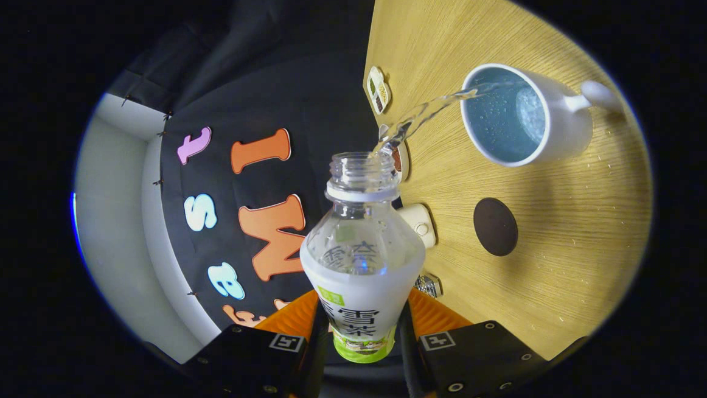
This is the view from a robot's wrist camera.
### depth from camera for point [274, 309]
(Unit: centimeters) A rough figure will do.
77 cm

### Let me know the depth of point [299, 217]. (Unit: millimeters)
781 mm

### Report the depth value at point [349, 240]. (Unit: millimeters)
81 mm

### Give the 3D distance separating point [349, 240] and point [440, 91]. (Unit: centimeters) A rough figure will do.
36 cm

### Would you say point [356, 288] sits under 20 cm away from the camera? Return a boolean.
true

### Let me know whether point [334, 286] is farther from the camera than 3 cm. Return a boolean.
true

